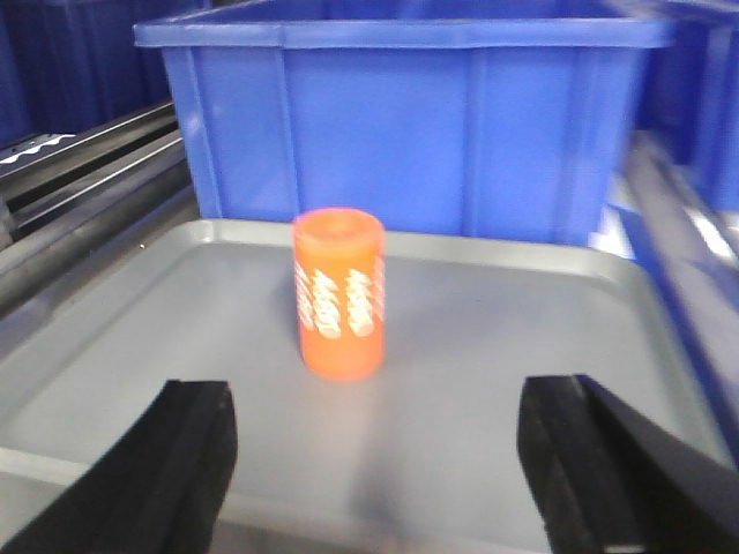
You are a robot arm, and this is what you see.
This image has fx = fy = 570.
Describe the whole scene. A small orange cylinder with pale markings stands upright on a grey tray with rounded corners. Blue plastic bins stand behind the tray, and metal rails run along its sides. Two dark gripper fingers reach in from the bottom of the view.
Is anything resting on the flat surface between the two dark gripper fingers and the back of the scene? Yes, one object is.
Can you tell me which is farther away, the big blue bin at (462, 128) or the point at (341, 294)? the big blue bin
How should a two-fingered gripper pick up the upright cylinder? Grip it gently by its sides.
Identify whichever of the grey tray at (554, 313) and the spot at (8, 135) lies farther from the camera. the spot at (8, 135)
